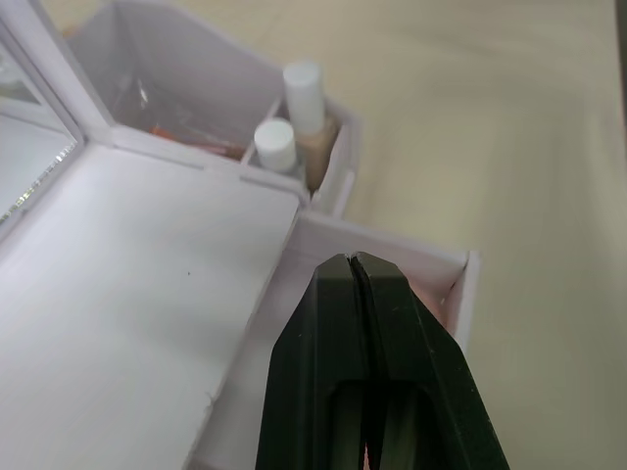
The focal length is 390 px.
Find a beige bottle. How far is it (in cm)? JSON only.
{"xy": [316, 127], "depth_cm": 26.3}
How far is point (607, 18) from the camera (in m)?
0.437
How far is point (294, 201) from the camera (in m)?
0.190
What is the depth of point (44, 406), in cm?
14.9
